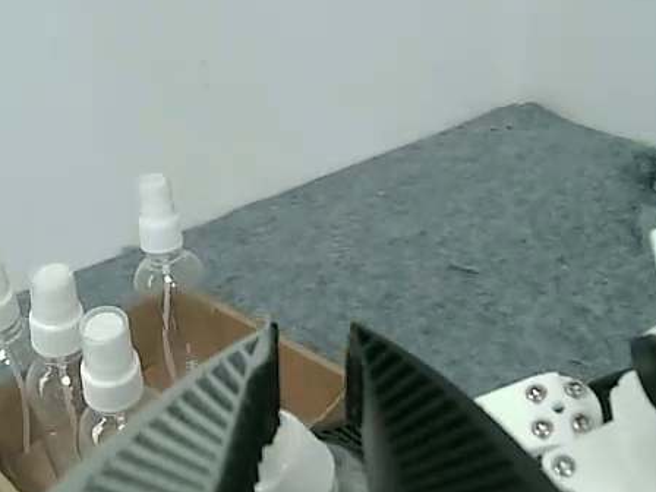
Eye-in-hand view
Question: Is the separation between the point at column 107, row 59 and the camera under 31 cm?
A: No
B: Yes
Answer: A

Question: Quick one: depth of the point at column 50, row 87?
A: 81.6 cm
B: 138.1 cm
C: 48.3 cm
Answer: C

Question: Tell me the distance between the point at column 138, row 76 and the plain pale wall at column 248, row 18.
A: 3.7 cm
B: 7.4 cm
C: 5.3 cm
D: 10.5 cm
Answer: D

Question: How far off is the point at column 331, row 88 from whoever took this picture?
A: 23.9 cm
B: 39.0 cm
C: 14.7 cm
D: 63.4 cm
Answer: D

Question: Can you tell if the plain pale wall at column 248, row 18 is more than 130 cm away from the camera?
A: Yes
B: No
Answer: B

Question: The point at column 138, row 76 or the point at column 311, row 109, farther from camera?
A: the point at column 138, row 76
B: the point at column 311, row 109
Answer: B

Question: Could you tell me how far apart the point at column 50, row 87 and the point at column 107, row 59 really are?
A: 4.6 cm
B: 2.3 cm
Answer: A

Question: For this image, determine the depth of the point at column 94, row 63.
A: 188.9 cm
B: 49.3 cm
C: 369.9 cm
D: 96.5 cm
Answer: B

